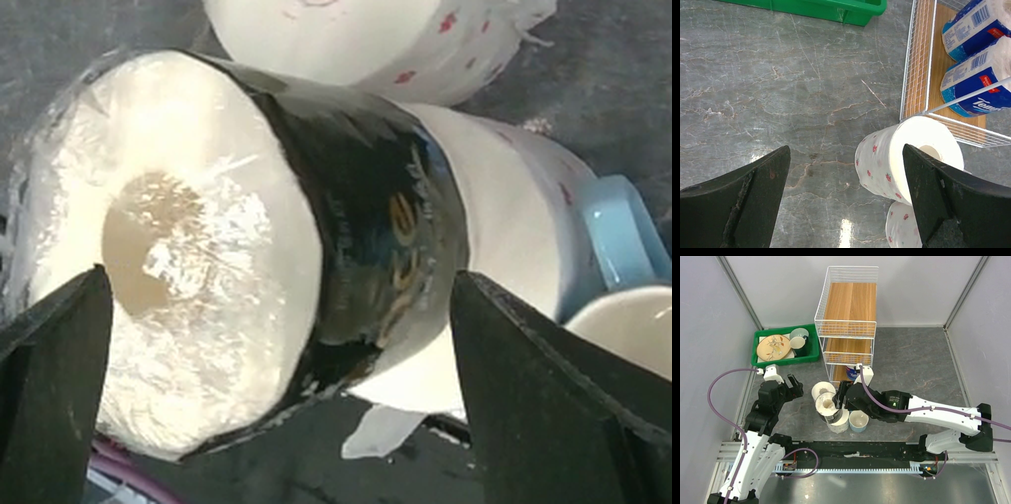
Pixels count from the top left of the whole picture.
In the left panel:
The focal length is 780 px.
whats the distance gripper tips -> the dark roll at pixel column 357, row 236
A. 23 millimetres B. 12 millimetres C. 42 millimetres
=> C
